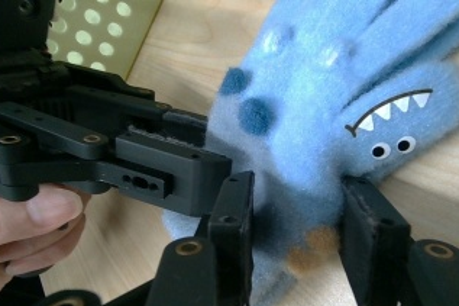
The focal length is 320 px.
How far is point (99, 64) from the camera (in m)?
0.224
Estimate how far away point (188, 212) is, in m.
0.114
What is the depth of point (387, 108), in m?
0.092
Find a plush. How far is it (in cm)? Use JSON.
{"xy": [343, 96], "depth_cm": 9.8}
